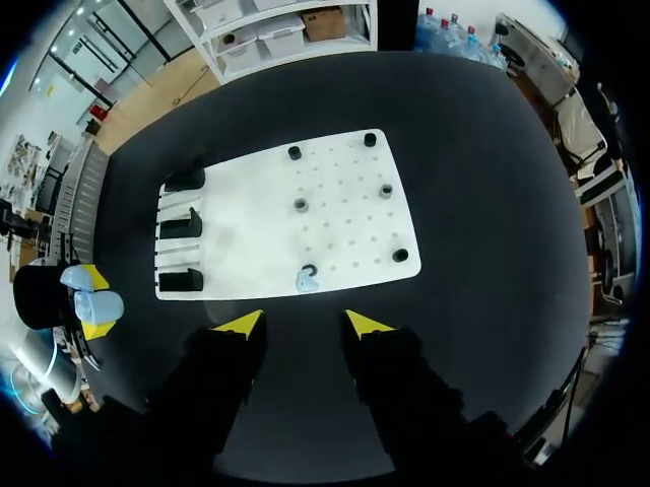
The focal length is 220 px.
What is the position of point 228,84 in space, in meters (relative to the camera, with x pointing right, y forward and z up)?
(-0.145, 0.281, 0.263)

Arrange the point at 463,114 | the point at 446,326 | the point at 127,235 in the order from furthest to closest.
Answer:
the point at 127,235
the point at 463,114
the point at 446,326

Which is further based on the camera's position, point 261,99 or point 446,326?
point 261,99

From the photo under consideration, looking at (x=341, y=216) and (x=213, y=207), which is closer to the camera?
(x=341, y=216)

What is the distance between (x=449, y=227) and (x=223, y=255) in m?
0.23

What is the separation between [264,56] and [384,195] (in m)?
1.55

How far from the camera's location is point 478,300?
163 millimetres

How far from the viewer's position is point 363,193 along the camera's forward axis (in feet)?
0.65

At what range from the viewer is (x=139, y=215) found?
25.3 cm

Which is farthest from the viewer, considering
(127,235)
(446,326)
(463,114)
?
(127,235)

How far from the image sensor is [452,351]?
158 mm

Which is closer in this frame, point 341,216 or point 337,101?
point 341,216

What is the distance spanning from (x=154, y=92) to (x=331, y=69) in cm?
288.8

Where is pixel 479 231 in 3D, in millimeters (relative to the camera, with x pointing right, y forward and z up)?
(176, 175, 5)

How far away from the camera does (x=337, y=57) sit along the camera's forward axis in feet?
0.84

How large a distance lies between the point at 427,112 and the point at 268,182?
21.8cm

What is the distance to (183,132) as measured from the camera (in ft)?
0.89

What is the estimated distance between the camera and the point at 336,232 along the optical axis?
0.19 metres

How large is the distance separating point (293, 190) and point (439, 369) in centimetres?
23.7

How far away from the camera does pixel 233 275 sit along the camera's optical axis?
0.20 metres

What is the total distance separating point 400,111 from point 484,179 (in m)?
0.13

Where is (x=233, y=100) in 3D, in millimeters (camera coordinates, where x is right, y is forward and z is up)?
(-121, 266, 209)

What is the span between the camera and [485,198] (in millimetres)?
180
